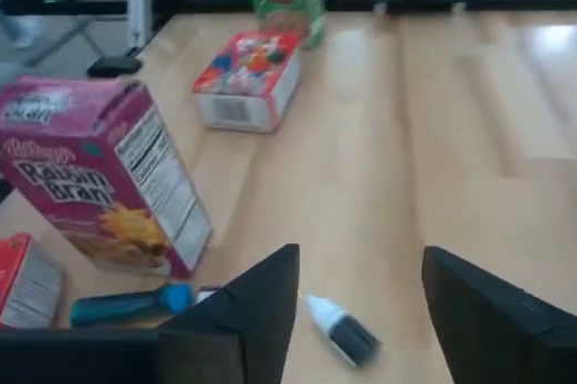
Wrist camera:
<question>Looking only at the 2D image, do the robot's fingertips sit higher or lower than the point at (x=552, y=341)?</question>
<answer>In the 2D image, the robot's fingertips appear higher than the point at (x=552, y=341).</answer>
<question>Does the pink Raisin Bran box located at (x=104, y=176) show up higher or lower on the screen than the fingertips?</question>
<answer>The pink Raisin Bran box located at (x=104, y=176) is higher in the photo.</answer>
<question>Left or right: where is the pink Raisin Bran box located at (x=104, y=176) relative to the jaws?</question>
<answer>Confirmed: left.</answer>
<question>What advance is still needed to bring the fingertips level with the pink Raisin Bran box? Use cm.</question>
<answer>Roughly 6.8 centimetres ahead of the tips.</answer>
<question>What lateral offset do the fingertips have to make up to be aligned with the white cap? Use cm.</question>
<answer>Estimate: 1.6 centimetres to the left.</answer>
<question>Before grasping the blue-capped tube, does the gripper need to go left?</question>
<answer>yep</answer>
